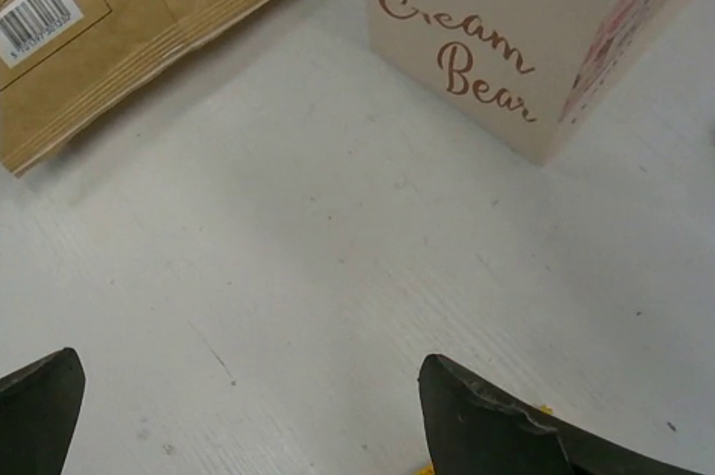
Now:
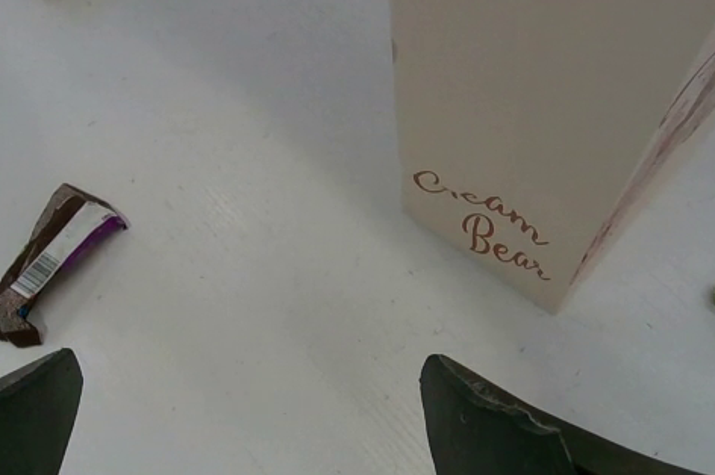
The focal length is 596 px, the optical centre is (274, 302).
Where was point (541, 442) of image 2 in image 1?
on the gripper
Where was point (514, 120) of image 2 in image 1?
out of view
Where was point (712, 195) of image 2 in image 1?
out of view
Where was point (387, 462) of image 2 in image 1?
[340, 330]
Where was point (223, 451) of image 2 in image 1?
[165, 325]
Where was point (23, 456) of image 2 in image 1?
on the gripper
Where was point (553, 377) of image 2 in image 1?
[528, 232]
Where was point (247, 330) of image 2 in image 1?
[189, 192]
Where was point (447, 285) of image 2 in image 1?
[412, 131]
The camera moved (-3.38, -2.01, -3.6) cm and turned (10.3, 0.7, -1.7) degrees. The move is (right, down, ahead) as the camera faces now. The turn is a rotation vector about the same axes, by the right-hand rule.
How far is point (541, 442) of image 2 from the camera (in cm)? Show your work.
Same point in image 1: it moves with the camera, so can't triangulate
Depth by eye ~ 8.9 cm
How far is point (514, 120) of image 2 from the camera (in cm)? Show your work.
Same point in image 1: out of view, so can't triangulate
Depth by eye ~ 24.2 cm
